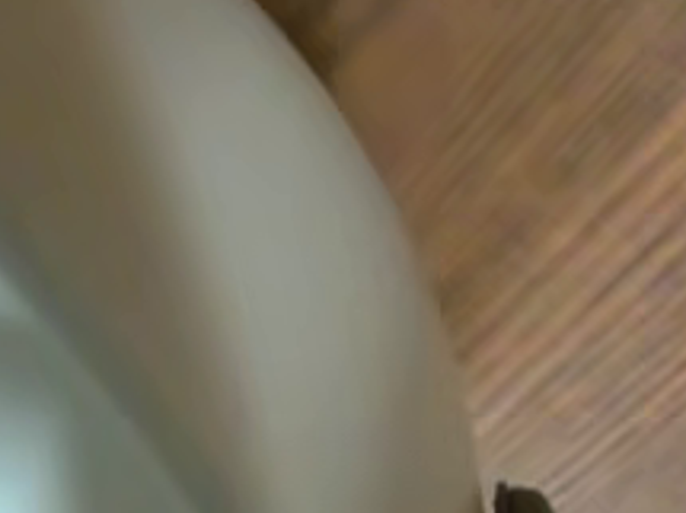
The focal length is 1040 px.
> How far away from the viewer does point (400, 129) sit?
Point (400, 129) is at a depth of 11.4 cm.
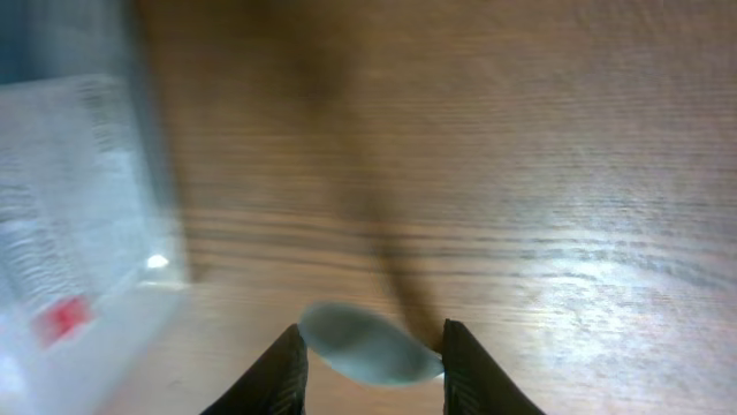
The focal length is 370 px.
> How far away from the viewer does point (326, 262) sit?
Point (326, 262) is at a depth of 19.3 cm.
